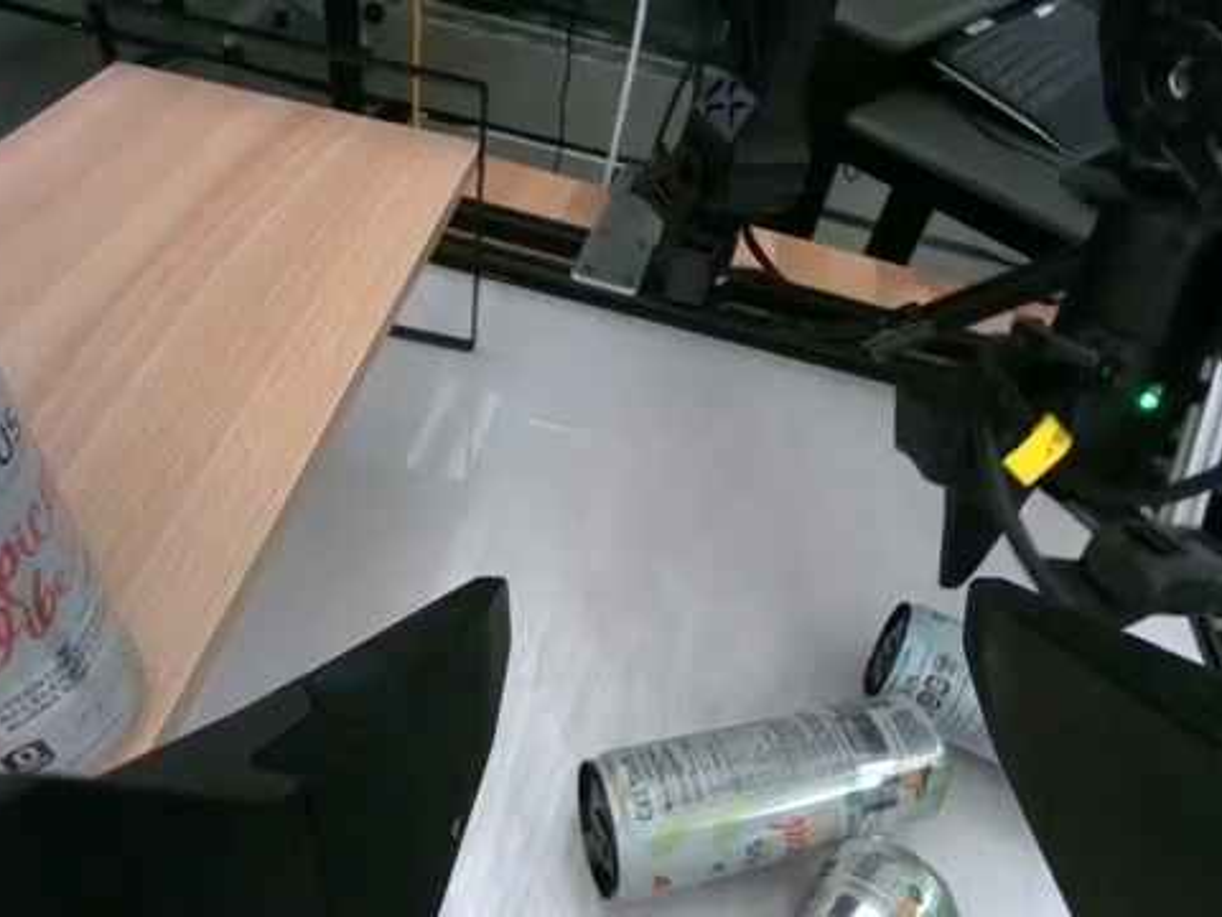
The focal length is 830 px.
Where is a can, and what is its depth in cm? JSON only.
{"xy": [711, 803], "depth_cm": 31.5}
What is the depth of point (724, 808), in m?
0.32
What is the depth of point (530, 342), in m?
0.57
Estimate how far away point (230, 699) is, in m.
0.37
